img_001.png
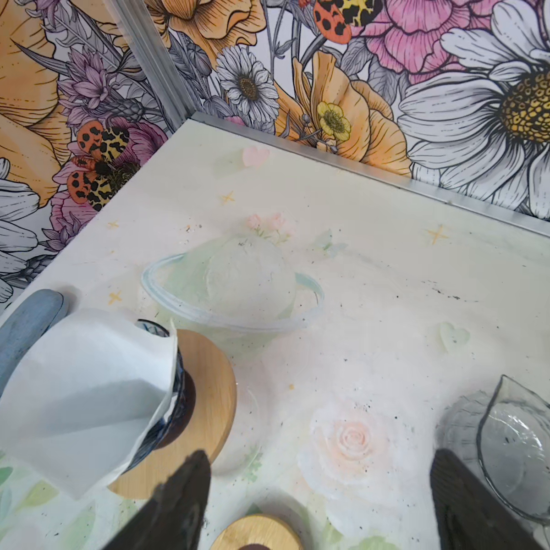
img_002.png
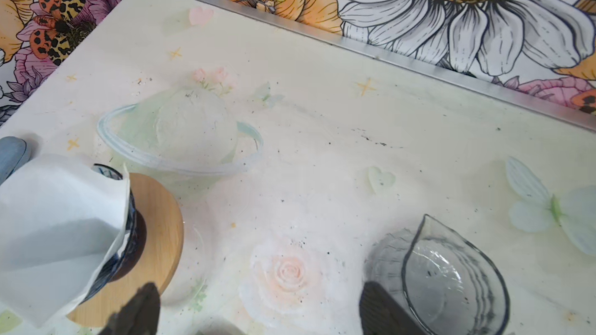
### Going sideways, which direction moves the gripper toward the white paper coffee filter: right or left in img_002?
Left

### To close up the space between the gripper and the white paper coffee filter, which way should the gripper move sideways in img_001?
Left

